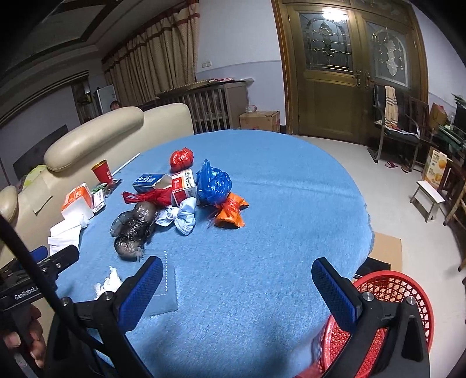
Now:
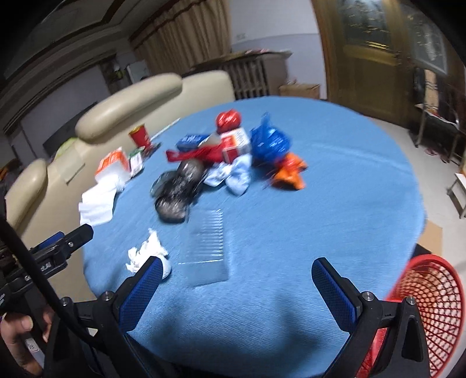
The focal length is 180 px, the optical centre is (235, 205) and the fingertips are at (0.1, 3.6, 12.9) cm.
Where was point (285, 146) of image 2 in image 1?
[225, 189]
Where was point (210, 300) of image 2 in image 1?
[164, 327]
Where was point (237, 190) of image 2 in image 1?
[184, 231]
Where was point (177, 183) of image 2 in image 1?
[132, 225]
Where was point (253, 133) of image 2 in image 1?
[198, 176]
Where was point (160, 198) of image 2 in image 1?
[118, 238]
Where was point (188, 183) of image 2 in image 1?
[141, 224]
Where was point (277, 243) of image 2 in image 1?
[218, 277]
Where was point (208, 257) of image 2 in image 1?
[160, 291]
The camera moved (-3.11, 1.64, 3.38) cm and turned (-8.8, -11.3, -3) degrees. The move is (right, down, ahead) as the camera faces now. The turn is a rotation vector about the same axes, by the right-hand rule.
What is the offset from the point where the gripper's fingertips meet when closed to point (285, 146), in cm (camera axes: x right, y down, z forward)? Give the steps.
In image 1: (225, 189)
Lens distortion: too large to triangulate
Estimated depth ≈ 25.1 cm
Right of the camera ≈ 7.4 cm
Down from the camera ≈ -8.7 cm
From the fingertips = (right, down, depth) − fingertips = (7.4, -8.7, 25.1) − (0.1, 3.6, 12.9) = (7.3, -12.3, 12.2) cm
Between the fingers? no
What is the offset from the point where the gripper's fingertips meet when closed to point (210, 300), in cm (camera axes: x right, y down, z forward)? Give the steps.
In image 1: (164, 327)
Lens distortion: too large to triangulate
Estimated depth ≈ 17.2 cm
Right of the camera ≈ -2.7 cm
Down from the camera ≈ 10.2 cm
From the fingertips = (right, down, depth) − fingertips = (-2.7, 10.2, 17.2) − (0.1, 3.6, 12.9) = (-2.8, 6.6, 4.3) cm
Between the fingers? no
